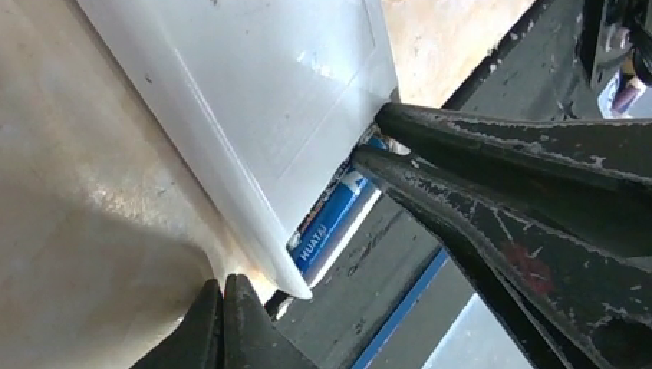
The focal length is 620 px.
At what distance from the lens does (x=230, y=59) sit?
0.100 meters

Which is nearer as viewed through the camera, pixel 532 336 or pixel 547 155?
pixel 547 155

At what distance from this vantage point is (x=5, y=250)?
97 millimetres

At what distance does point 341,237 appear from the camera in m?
0.161

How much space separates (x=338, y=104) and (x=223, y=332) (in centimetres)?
5.3

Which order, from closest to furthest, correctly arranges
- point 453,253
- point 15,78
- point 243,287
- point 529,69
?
point 15,78
point 243,287
point 453,253
point 529,69

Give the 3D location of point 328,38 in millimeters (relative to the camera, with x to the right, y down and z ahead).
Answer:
(0, -28, 120)

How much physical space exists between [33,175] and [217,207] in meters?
0.042

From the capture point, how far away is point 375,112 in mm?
150

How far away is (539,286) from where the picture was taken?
110 mm

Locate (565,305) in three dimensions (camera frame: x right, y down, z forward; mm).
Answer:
(38, 19, 106)

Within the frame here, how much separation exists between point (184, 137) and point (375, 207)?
104mm

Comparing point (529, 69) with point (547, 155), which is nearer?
point (547, 155)

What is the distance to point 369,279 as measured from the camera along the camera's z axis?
21.8cm

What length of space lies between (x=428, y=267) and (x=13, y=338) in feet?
0.589

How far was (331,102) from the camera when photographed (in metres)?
0.130

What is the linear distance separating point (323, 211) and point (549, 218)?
0.163 ft

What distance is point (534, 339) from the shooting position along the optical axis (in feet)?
0.484

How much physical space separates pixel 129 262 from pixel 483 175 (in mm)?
78

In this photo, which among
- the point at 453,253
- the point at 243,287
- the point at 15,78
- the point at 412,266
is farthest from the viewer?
the point at 412,266

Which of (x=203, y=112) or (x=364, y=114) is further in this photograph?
(x=364, y=114)

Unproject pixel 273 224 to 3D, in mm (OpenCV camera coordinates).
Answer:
(-11, 8, 129)

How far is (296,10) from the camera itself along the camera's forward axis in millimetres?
109
